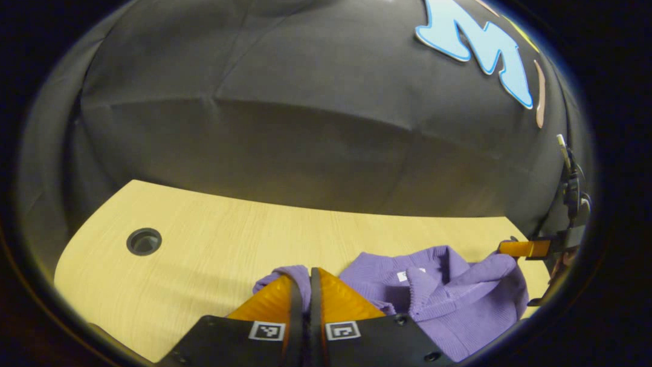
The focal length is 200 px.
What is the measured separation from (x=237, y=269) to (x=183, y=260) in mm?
70

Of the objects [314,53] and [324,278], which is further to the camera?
[314,53]

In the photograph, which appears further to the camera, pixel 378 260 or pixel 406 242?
pixel 406 242

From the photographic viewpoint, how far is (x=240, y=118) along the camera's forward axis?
0.905 feet

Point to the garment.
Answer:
(438, 298)

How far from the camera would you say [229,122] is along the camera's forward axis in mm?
277

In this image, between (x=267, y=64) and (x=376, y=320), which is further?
(x=267, y=64)

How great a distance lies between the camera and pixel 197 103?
0.253 m

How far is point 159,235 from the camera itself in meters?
0.177

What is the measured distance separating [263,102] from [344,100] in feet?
0.420

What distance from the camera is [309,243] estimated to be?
0.855 feet

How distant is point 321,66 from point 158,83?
1.014 ft

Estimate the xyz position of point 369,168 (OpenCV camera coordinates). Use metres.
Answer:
(0.077, -0.029, 0.332)

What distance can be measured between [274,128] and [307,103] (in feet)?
0.228

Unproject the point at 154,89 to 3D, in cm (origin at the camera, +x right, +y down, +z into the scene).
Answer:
(-32.1, -20.9, 21.3)

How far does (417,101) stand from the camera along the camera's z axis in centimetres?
27.5

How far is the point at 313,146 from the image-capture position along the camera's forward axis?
30.7 centimetres

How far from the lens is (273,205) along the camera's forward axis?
0.330 metres
